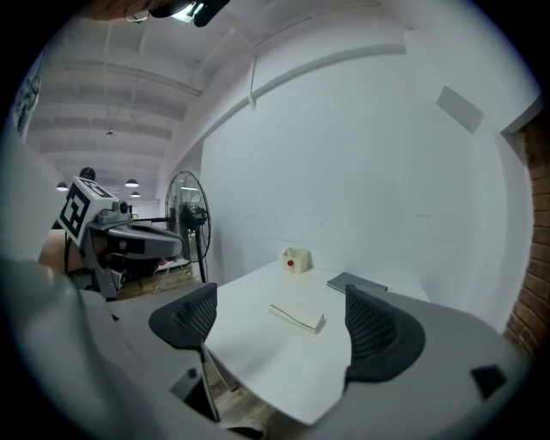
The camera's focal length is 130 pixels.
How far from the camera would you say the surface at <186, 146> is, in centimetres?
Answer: 196.7 centimetres
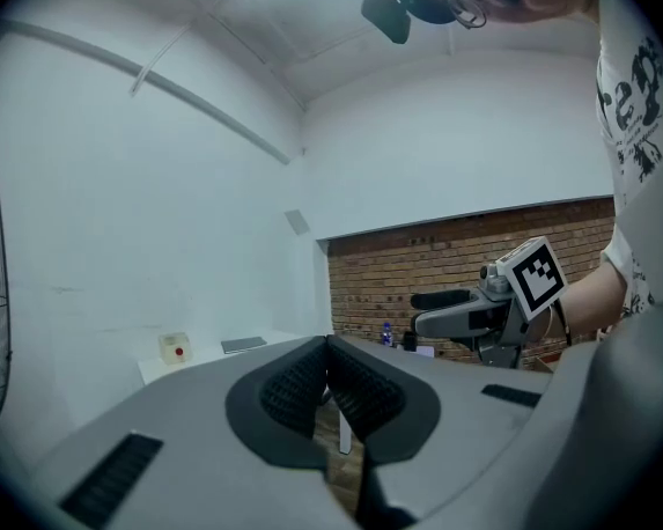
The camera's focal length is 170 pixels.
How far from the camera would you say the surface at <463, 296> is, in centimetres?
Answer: 22.1 centimetres
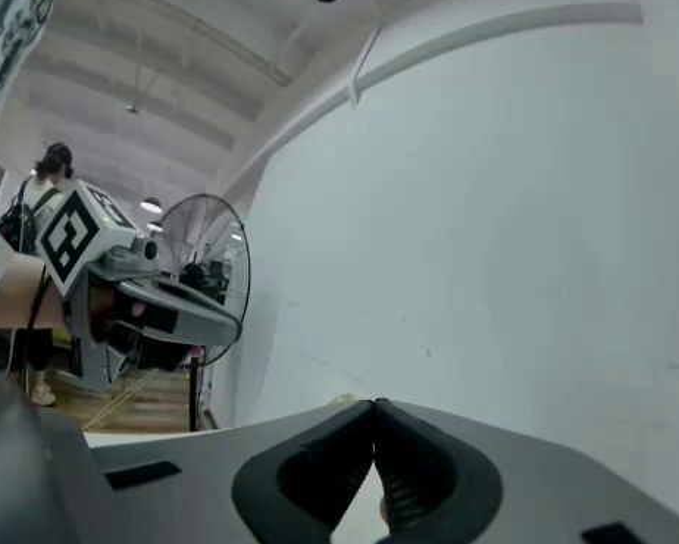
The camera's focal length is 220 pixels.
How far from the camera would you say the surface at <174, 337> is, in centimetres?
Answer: 15.2 centimetres
